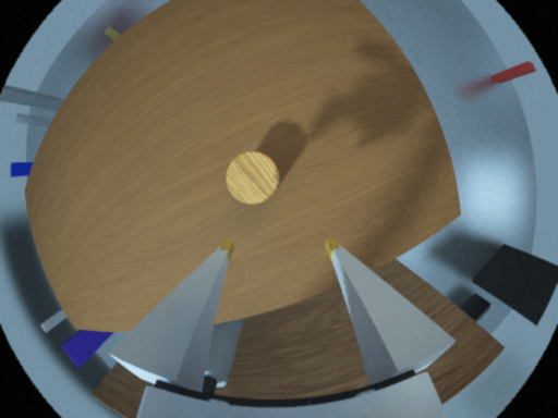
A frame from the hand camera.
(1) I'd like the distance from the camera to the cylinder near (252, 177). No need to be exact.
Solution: ~186 mm
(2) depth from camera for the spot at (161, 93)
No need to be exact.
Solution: ~242 mm
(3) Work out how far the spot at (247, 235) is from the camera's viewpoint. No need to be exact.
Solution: ~274 mm
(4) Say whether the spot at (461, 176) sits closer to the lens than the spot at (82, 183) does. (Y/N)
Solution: N
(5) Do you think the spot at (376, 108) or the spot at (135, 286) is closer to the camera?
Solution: the spot at (376, 108)
